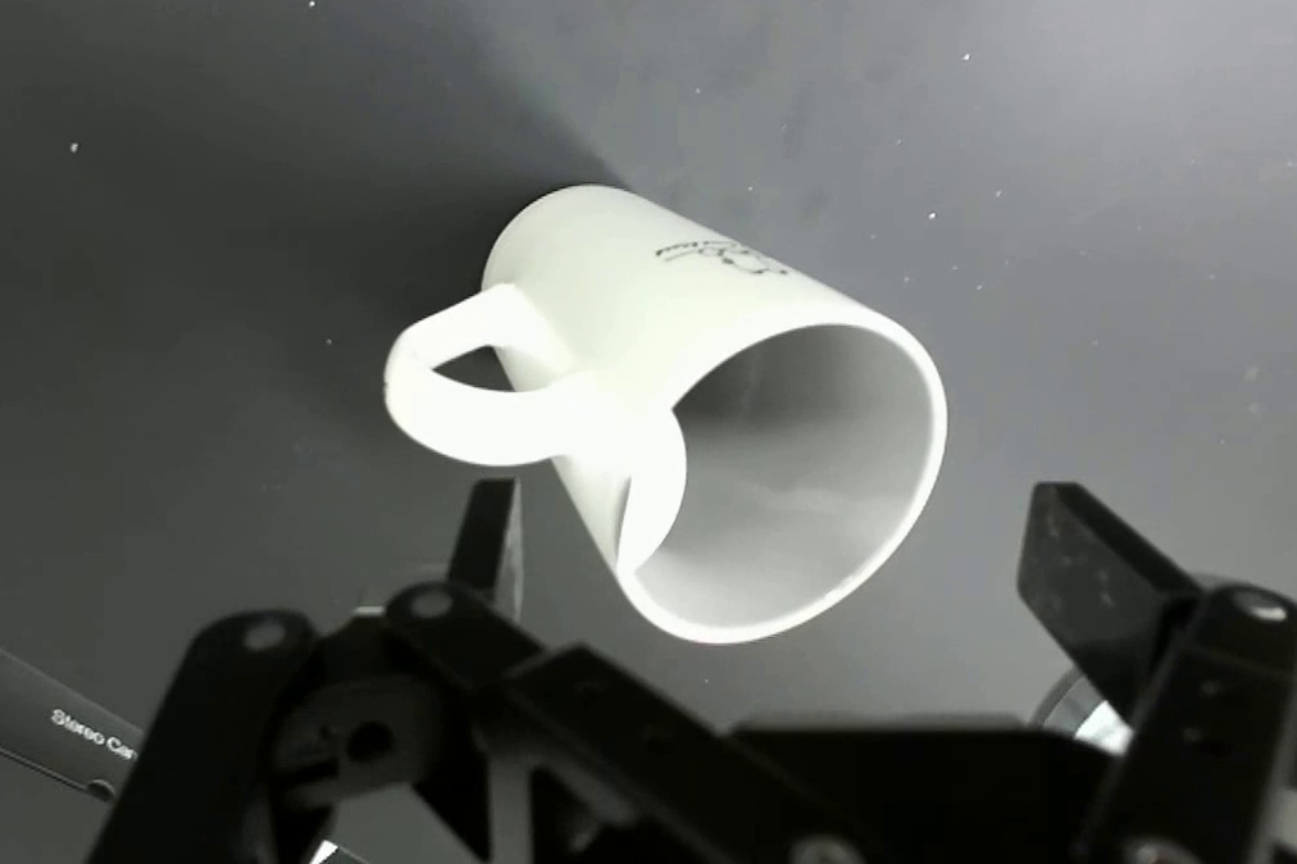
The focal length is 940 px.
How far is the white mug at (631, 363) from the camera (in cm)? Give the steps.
True size ≈ 14.2 cm
Edge pixels: (491, 255), (885, 558)
Size in the image = √((885 − 491)² + (558 − 255)²) = 497 px
Depth = focal length × true size / size in the image = 940 × 14.2 / 497 = 26.9 cm
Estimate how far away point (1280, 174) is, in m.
0.42
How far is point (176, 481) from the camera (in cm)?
28.8
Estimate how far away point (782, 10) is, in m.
0.29
